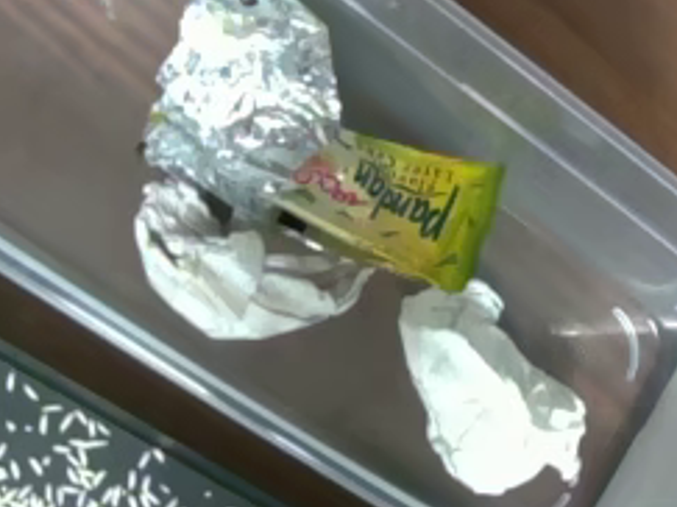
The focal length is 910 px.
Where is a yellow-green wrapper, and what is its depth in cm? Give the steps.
Location: (391, 199)
Endpoints: (302, 168), (486, 233)
Size in the image = √((486 - 302)² + (233 - 168)²) = 195 px
Physical size ≈ 6.8 cm
Depth = focal length × physical size / size in the image = 910 × 6.8 / 195 = 31.7 cm
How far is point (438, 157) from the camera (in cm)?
34.0
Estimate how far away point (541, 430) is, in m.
0.33
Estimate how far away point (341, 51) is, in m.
0.32
